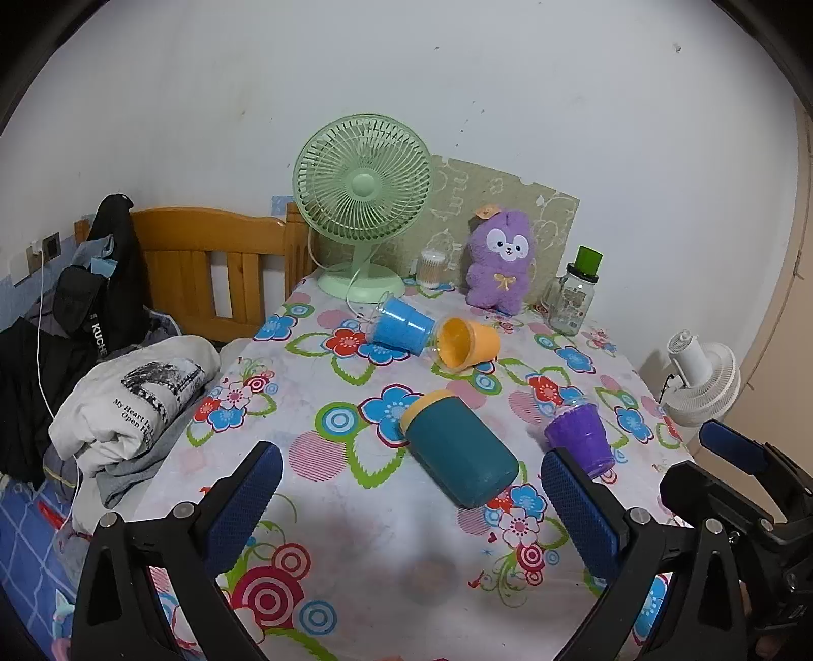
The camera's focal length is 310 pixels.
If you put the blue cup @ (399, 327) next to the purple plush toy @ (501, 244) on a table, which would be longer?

the purple plush toy

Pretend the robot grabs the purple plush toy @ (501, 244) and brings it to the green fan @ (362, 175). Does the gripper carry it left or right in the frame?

left

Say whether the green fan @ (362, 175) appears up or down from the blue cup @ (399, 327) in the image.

up

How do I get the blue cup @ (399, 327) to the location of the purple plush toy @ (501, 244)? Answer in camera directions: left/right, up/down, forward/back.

20 cm to the right, 19 cm up, 16 cm forward

